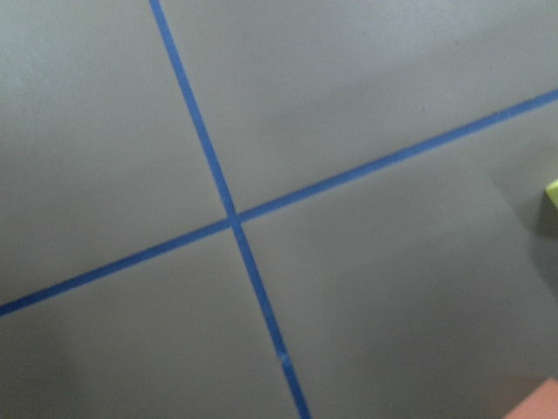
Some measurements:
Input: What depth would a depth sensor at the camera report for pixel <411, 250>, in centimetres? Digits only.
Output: 37.4
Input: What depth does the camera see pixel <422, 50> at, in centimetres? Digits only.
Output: 38.9
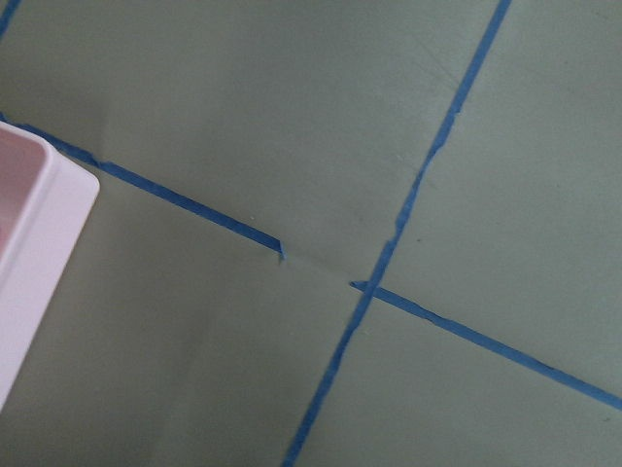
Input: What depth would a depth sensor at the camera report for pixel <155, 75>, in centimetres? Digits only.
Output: 40.1
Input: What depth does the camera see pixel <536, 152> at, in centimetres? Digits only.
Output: 41.1
